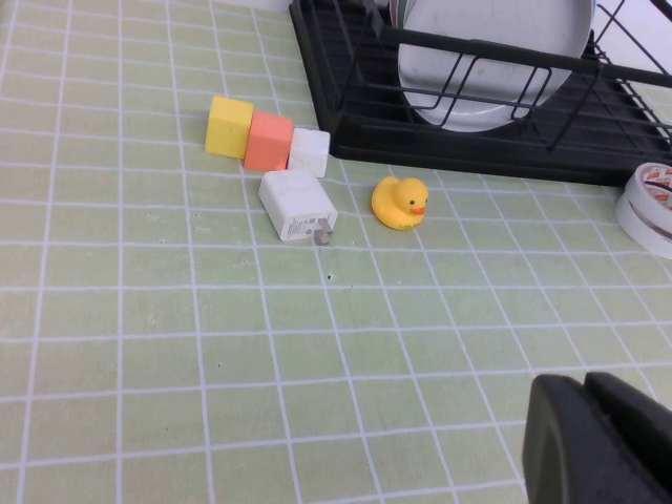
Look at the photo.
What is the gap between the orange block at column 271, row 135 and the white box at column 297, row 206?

2.8 centimeters.

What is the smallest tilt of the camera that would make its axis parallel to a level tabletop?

44 deg.

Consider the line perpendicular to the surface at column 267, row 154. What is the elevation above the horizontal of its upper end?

4 deg.

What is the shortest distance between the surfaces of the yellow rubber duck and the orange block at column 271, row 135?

7.7 centimeters.

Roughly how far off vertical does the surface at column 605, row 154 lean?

90 deg.

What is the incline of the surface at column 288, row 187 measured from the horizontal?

3 deg.

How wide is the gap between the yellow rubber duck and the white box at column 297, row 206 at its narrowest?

4.9 centimeters.

